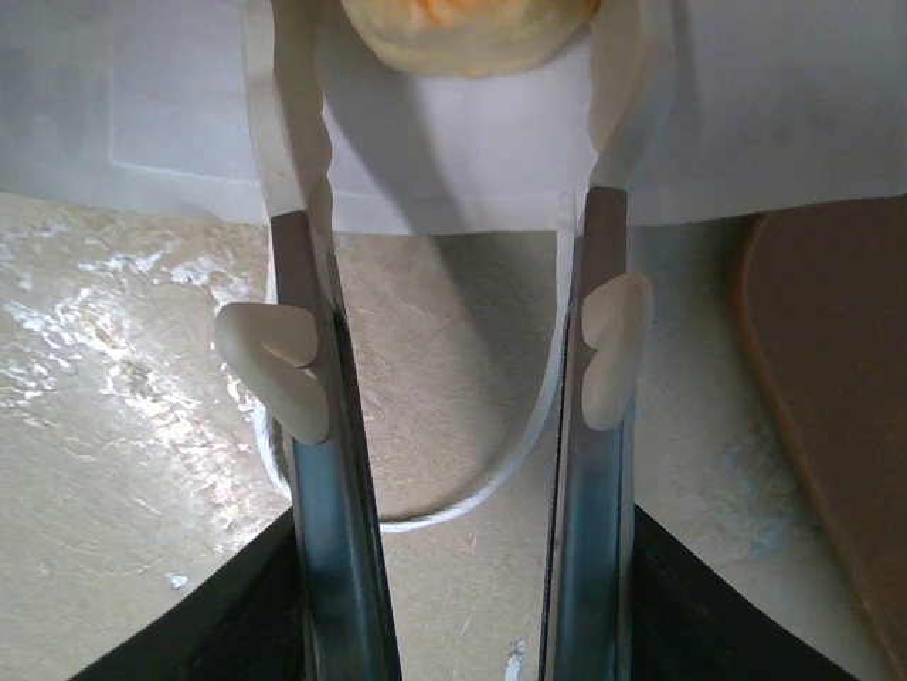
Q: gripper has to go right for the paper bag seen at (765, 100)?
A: yes
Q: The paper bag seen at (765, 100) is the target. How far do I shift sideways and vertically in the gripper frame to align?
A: right: 84 mm, up: 61 mm
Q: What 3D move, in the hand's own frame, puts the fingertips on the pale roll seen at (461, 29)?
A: left: 1 mm, up: 77 mm, forward: 66 mm
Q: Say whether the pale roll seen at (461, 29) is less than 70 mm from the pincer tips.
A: no
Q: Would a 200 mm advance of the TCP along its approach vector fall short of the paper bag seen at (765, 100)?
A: no
